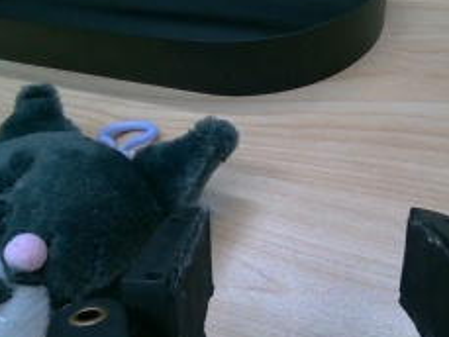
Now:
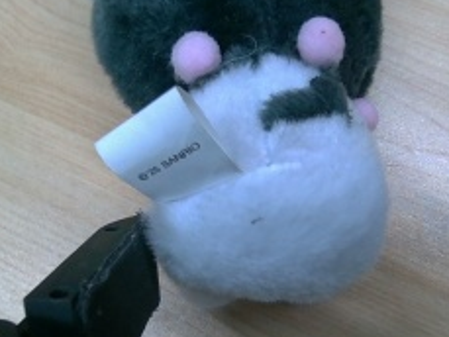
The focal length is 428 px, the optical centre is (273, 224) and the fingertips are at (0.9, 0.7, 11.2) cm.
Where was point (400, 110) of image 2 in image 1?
[220, 258]
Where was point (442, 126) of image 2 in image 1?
[252, 267]
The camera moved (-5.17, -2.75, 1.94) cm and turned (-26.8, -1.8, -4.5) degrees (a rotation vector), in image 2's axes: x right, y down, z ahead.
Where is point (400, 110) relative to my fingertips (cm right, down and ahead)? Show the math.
In image 1: (220, 258)
Lens distortion: small
With the camera's turn undone = (220, 258) rotated by (26.8, 1.8, 4.5) degrees = (236, 45)
Shift in x = 236 - 400 = -164 px
Pixels from centre = 236 - 273 = -37 px
Depth = (focal length * move right - pixels from centre * move ahead) / shift = (428 * (-5.17) - (-37) * 1.94) / (-164) = (-2212.76 - (-71.78)) / (-164) = -2140.98 / (-164) = 13.1 cm
Right of the camera = (x - centre x) * depth / focal length = (400 - 273) * 13.1 / 428 = 3.9 cm
Down from the camera = (y - centre y) * depth / focal length = (110 - 224) * 13.1 / 428 = -3.5 cm
Offset = (right, down, depth) - fingertips = (3.9, -3.5, 13.1) - (0.9, 0.7, 11.2) = (3.0, -4.2, 1.9) cm
Would closing now pinch that exact spot? no
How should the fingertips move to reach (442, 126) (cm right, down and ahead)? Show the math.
In image 1: (252, 267)
Lens distortion: small
With the camera's turn undone = (252, 267) rotated by (26.8, 1.8, 4.5) degrees = (270, 58)
Shift in x = 270 - 442 = -172 px
Pixels from centre = 270 - 273 = -3 px
Depth = (focal length * move right - pixels from centre * move ahead) / shift = (428 * (-5.17) - (-3) * 1.94) / (-172) = (-2212.76 - (-5.82)) / (-172) = -2206.94 / (-172) = 12.8 cm
Right of the camera = (x - centre x) * depth / focal length = (442 - 273) * 12.8 / 428 = 5.1 cm
Down from the camera = (y - centre y) * depth / focal length = (126 - 224) * 12.8 / 428 = -2.9 cm
Offset = (right, down, depth) - fingertips = (5.1, -2.9, 12.8) - (0.9, 0.7, 11.2) = (4.2, -3.6, 1.6) cm
Would closing now pinch that exact spot? no
